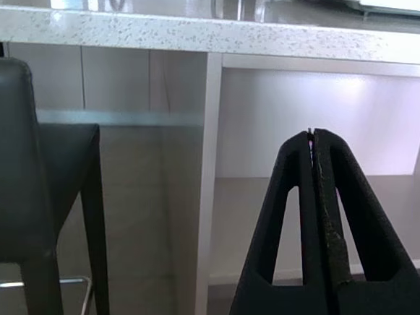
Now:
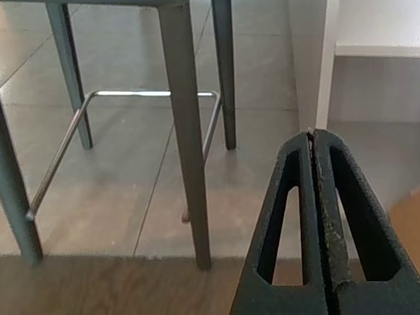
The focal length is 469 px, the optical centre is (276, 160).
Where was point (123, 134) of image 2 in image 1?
out of view
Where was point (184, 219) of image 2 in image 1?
out of view
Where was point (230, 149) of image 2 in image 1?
out of view
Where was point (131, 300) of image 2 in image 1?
out of view
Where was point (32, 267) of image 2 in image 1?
out of view
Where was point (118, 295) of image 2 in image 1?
out of view
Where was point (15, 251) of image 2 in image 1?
out of view
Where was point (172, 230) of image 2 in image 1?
out of view
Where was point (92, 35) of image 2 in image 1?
out of view
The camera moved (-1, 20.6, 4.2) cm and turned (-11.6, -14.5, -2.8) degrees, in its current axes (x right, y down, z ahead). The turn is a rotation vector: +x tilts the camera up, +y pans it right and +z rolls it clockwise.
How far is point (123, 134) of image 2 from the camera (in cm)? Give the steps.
In image 1: out of view, so can't triangulate
Depth by eye ≈ 135.5 cm
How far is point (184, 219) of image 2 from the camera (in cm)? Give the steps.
In image 1: out of view, so can't triangulate
Depth by eye ≈ 107.6 cm
